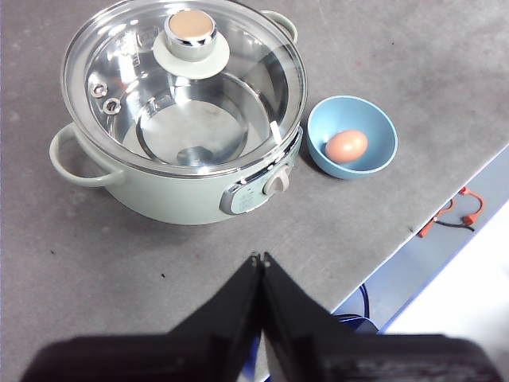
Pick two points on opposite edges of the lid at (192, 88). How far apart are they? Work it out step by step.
Real size ≈ 23.6 cm
Endpoints: (63, 88), (305, 88)
Size in the image = 305 - 63 = 242 px
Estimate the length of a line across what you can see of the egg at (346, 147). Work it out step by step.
Real size ≈ 4.1 cm
Endpoints: (339, 132), (353, 160)
Size in the image = sqrt((353 - 339)^2 + (160 - 132)^2) = 31 px
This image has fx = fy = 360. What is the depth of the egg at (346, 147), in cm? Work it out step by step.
Depth = focal length * real size / size in the image = 360 * 4.1 / 31 = 47.6 cm
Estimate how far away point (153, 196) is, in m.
0.35
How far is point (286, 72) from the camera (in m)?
0.40
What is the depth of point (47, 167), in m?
0.45
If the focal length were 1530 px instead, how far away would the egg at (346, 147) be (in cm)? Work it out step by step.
Depth = focal length * real size / size in the image = 1530 * 4.1 / 31 = 202.4 cm
